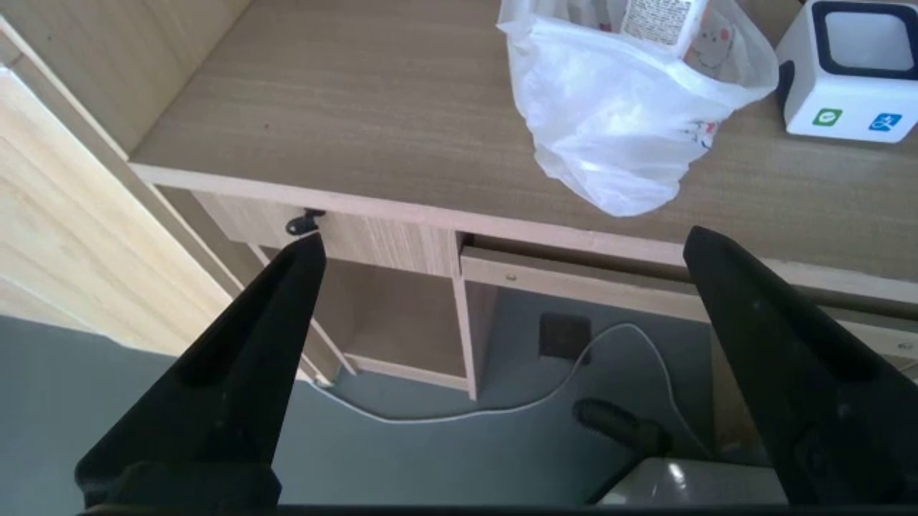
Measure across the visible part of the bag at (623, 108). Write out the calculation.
Actual size ≈ 16.7 cm
Edges: (518, 108), (740, 108)
Apparent size = 740 − 518 = 222 px
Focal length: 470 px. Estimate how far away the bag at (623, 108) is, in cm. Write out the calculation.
Distance = focal length × actual size / apparent size = 470 × 16.7 / 222 = 35.4 cm
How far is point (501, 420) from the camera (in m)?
1.012
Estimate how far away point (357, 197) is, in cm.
42.0
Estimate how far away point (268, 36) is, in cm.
54.4
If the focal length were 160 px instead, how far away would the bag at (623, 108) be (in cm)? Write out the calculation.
Distance = focal length × actual size / apparent size = 160 × 16.7 / 222 = 12.0 cm
